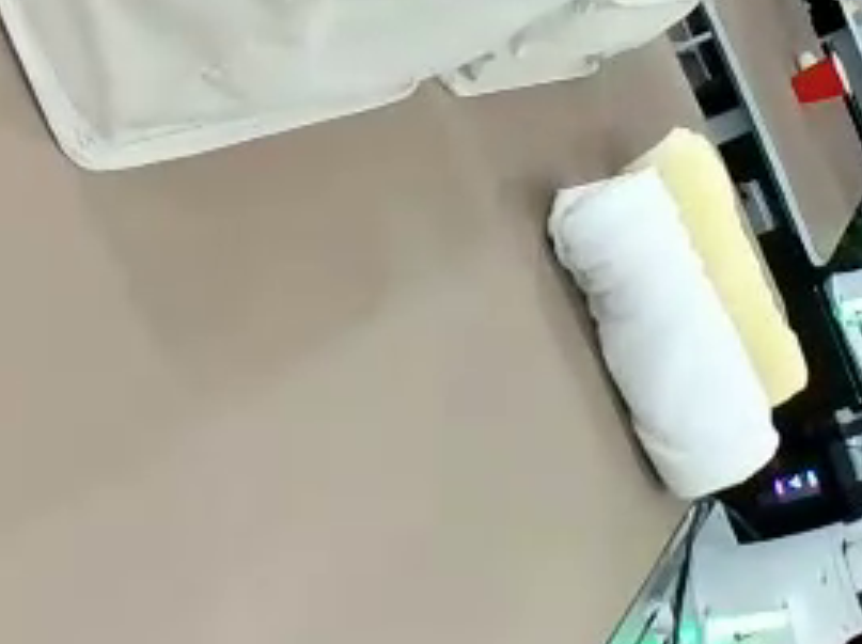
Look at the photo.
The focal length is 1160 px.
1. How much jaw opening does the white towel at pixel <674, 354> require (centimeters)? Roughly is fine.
8cm.
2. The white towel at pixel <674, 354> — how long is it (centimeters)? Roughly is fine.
20cm.
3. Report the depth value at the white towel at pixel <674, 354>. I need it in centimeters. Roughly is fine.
71cm.
